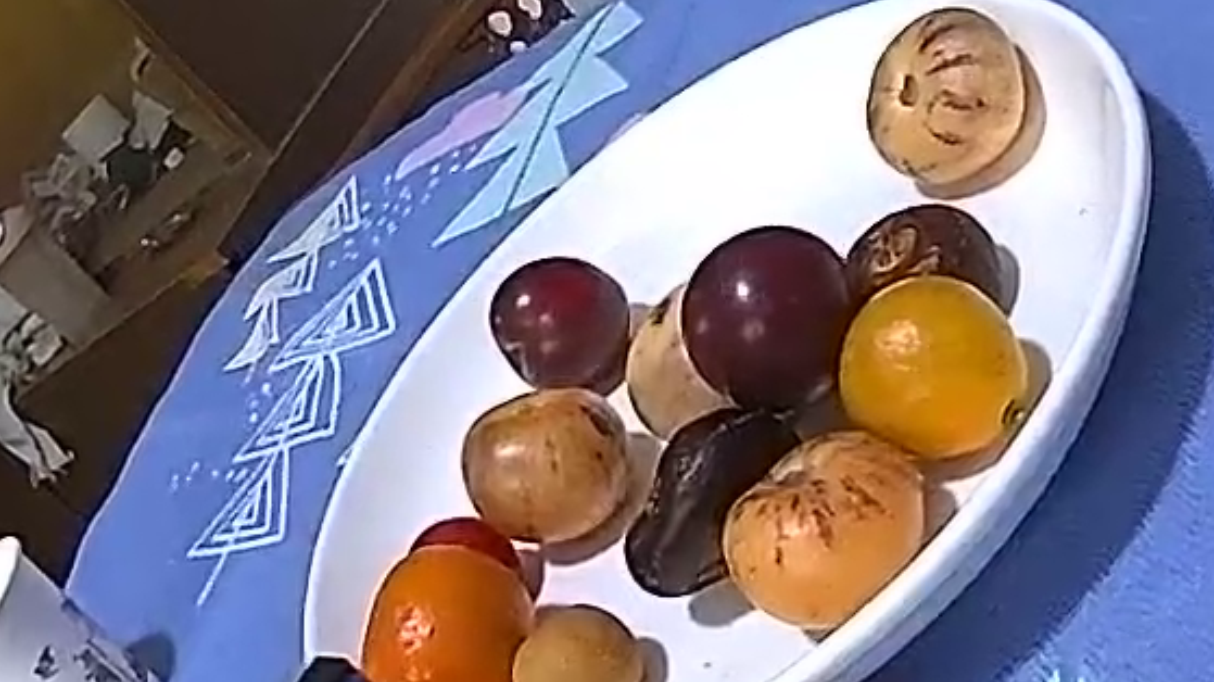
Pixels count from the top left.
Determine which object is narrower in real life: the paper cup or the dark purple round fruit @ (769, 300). the dark purple round fruit
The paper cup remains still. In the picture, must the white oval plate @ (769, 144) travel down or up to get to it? down
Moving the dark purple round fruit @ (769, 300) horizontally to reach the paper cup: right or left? left
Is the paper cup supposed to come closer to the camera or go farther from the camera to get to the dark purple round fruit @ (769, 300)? closer
